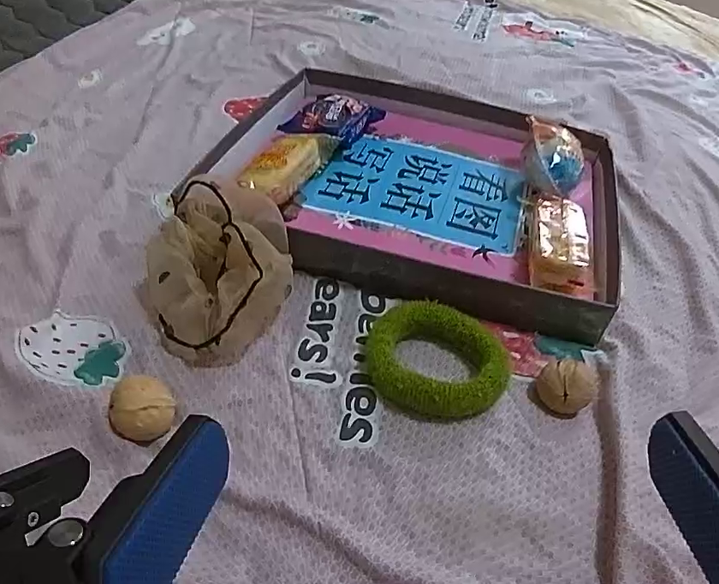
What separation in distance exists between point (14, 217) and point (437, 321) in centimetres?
33.4

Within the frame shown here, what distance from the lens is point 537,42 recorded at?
0.674m

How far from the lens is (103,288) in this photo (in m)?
0.314

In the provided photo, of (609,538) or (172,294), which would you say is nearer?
(609,538)

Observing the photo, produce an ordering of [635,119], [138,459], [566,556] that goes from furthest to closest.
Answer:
1. [635,119]
2. [138,459]
3. [566,556]

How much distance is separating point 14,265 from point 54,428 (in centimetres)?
14.4

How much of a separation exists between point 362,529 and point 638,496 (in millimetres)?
138

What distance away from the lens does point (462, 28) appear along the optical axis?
26.59 inches

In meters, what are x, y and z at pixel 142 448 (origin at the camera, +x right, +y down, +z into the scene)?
(-0.110, 0.077, 0.239)

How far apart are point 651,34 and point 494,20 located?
16.99 inches

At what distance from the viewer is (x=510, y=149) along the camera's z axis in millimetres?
455

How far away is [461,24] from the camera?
0.688 meters

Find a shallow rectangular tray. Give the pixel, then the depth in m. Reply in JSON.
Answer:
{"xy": [606, 218], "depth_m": 0.368}

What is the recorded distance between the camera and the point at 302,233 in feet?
1.061

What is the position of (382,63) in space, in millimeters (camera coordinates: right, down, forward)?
(20, -257, 557)

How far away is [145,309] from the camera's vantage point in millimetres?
306

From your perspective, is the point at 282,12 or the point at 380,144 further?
the point at 282,12

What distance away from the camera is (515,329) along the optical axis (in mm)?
314
